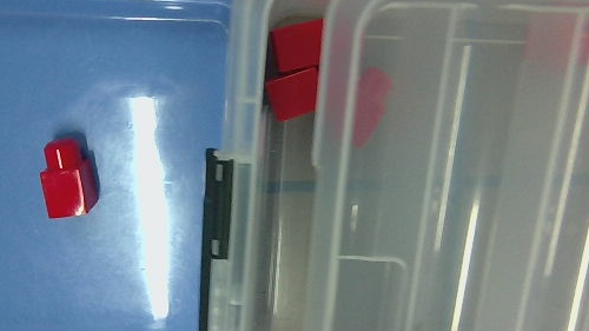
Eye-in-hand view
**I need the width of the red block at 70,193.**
38 mm

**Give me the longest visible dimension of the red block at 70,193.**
58 mm

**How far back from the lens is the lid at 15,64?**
415 mm

